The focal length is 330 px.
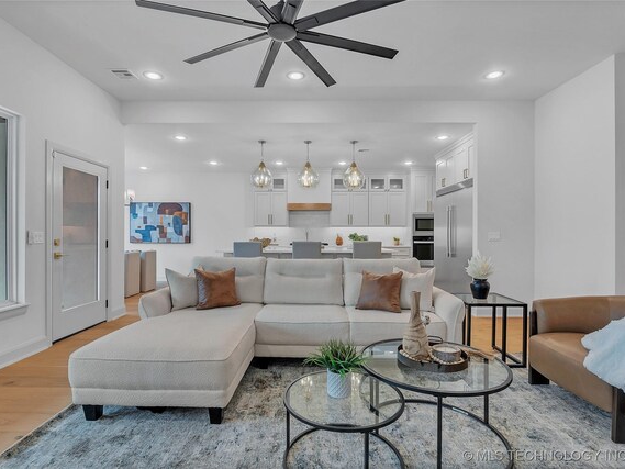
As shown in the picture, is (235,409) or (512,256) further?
(512,256)

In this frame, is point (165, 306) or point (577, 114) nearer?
point (165, 306)

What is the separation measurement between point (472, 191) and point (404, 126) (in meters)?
1.26

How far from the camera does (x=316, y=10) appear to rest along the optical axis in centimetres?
252

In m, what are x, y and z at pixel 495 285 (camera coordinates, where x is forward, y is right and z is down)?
(4.20, 2.33, 0.64)

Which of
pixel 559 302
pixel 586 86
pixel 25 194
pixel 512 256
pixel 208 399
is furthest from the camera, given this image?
pixel 512 256

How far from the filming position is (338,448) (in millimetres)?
1687

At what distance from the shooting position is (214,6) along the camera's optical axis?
8.11 feet

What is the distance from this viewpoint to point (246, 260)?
327cm

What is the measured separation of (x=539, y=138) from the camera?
4.12 meters

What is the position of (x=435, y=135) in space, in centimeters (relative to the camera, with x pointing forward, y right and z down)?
(487, 181, -146)

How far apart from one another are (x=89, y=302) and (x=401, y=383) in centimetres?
369

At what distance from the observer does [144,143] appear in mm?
5400

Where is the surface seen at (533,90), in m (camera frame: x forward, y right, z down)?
(3.89, 2.59, -1.69)

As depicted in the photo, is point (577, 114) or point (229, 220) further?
point (229, 220)

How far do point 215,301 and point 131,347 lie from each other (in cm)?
98

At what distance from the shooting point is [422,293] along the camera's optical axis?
2863 mm

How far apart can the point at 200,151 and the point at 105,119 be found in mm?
1981

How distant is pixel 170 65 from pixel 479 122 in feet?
12.0

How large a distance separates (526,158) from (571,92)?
2.78ft

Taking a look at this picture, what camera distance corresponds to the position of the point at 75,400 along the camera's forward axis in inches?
74.1

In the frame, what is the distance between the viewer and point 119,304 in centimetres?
426

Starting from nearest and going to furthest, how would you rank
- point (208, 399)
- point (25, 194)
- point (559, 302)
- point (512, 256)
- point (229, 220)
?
point (208, 399), point (559, 302), point (25, 194), point (512, 256), point (229, 220)
